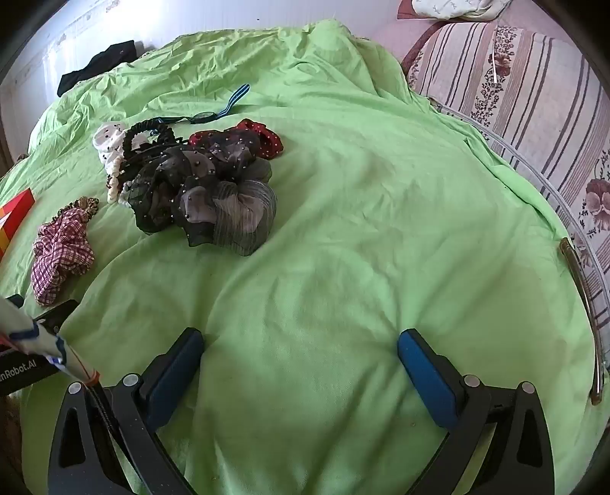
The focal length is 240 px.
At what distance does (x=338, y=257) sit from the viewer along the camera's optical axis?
130 mm

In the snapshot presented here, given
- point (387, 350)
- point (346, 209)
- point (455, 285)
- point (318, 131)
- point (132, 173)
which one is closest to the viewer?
point (387, 350)

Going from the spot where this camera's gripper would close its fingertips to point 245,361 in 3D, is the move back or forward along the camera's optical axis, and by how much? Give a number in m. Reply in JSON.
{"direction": "back", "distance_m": 0.038}

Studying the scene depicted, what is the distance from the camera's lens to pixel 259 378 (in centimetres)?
8.6

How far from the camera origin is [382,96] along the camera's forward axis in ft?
1.14

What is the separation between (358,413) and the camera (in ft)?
0.25

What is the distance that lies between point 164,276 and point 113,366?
6.0cm

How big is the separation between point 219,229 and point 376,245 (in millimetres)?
91

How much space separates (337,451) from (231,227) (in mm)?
116

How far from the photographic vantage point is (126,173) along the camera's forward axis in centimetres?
17.8

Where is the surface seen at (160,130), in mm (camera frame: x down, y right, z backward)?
(-130, -137, -171)

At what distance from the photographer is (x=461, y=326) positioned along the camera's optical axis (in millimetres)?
99

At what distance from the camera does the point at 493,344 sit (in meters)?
0.09

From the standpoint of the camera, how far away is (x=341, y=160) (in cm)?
19.9

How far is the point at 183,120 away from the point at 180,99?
0.09 metres

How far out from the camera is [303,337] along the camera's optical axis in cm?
10.0

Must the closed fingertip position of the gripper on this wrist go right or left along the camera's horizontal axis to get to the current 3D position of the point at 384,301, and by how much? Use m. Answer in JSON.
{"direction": "right", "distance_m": 0.041}

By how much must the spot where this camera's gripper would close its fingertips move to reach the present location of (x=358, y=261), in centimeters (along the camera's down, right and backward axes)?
(-3.8, 3.2, 0.0)

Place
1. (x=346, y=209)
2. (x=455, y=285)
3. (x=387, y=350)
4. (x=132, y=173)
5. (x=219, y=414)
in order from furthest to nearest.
(x=132, y=173)
(x=346, y=209)
(x=455, y=285)
(x=387, y=350)
(x=219, y=414)

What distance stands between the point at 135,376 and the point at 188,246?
3.50 inches

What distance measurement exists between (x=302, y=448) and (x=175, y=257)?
121 millimetres

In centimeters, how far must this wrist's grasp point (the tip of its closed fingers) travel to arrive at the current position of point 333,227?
6.4

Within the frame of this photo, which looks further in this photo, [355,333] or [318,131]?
[318,131]

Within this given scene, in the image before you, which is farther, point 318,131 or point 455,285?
point 318,131

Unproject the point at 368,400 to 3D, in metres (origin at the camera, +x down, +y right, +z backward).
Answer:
(0.055, 0.027, -0.079)

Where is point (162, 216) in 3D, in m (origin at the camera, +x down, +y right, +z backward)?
(-0.028, -0.084, -0.122)

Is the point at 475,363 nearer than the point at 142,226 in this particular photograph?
Yes
